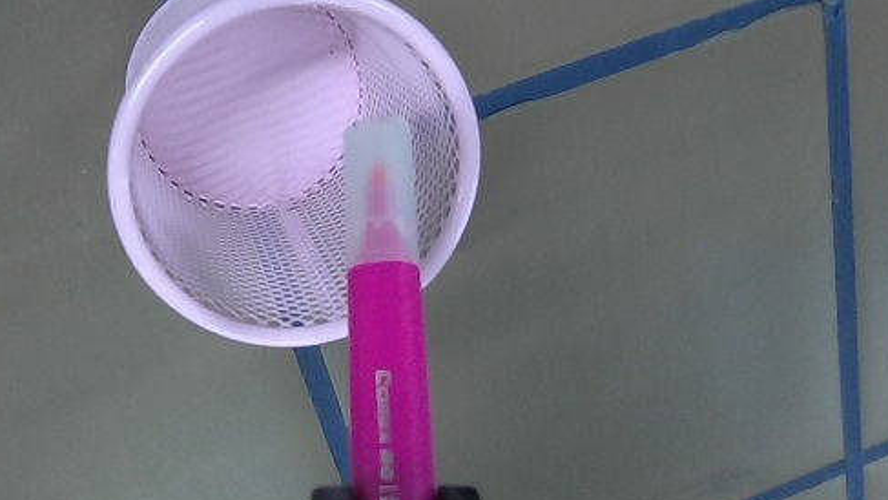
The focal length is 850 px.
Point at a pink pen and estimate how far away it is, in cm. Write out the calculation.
Pixel: (394, 488)
Edge pixels: (351, 398), (429, 393)
Span in the image = √((429 − 351)² + (398 − 393)²) = 78 px
Actual span ≈ 1.5 cm
Distance from the camera = focal length × actual span ÷ span in the image = 850 × 1.5 ÷ 78 = 16.3 cm
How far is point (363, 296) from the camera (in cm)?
16.9
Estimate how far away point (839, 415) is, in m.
0.413
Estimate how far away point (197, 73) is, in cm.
28.1
